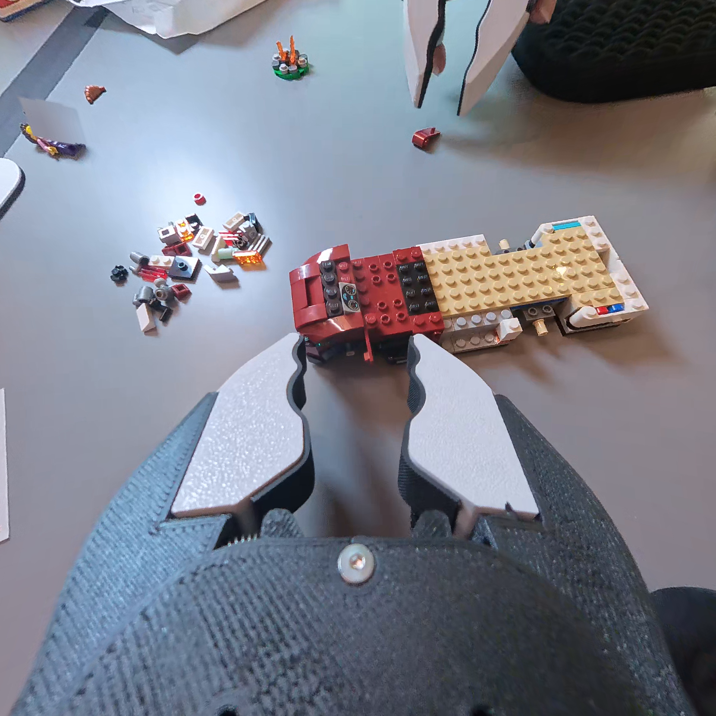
Of the grey table seen at x=348, y=174 and the little round campfire toy seen at x=291, y=58, which lies nearer to the camera?
Answer: The grey table
depth check: the toy truck seen at x=445, y=286 vs point x=176, y=95, which is farther
Answer: Point x=176, y=95
Need depth of point x=706, y=587 from the camera. A rough figure will do.
Answer: 128mm
Which one is closer to the lens, point x=685, y=310 or point x=100, y=225, in this image?
Answer: Point x=685, y=310
Find the distance between the toy truck seen at x=445, y=286 and the little round campfire toy seen at x=291, y=58. A rough figure will do.
Answer: 268mm
